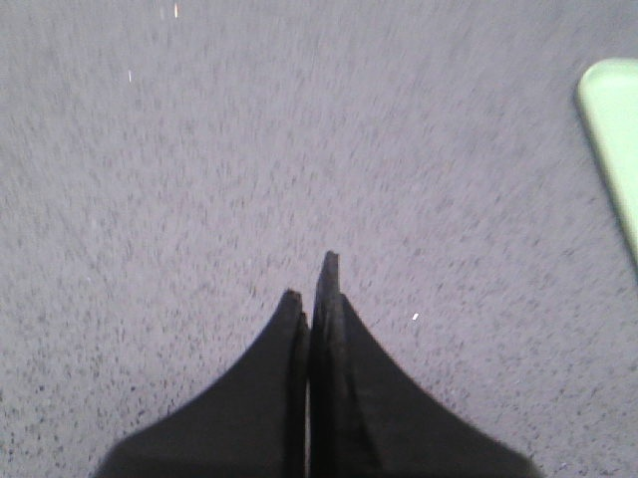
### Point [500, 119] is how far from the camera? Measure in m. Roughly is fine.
0.37 m.

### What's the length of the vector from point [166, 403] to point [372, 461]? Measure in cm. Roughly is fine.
22 cm.

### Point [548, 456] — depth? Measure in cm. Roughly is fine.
24 cm.

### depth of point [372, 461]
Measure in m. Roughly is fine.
0.06 m.

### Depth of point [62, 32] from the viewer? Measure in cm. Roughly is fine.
40 cm.

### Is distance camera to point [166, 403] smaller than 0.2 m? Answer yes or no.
No.

